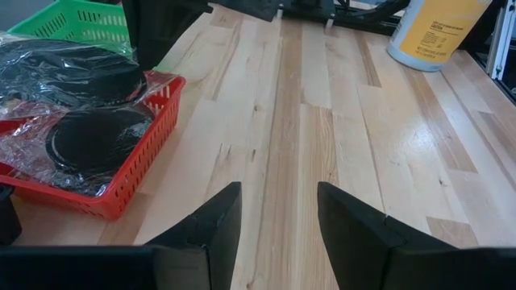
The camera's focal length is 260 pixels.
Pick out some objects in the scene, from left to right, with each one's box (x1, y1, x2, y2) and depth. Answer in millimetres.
1. red plastic basket: [0, 77, 185, 220], 282 mm
2. black object in plastic wrap: [0, 39, 147, 109], 193 mm
3. green plastic basket: [9, 0, 130, 44], 368 mm
4. black object in plastic wrap: [46, 105, 154, 177], 224 mm
5. yellow and white canister: [387, 0, 492, 72], 424 mm

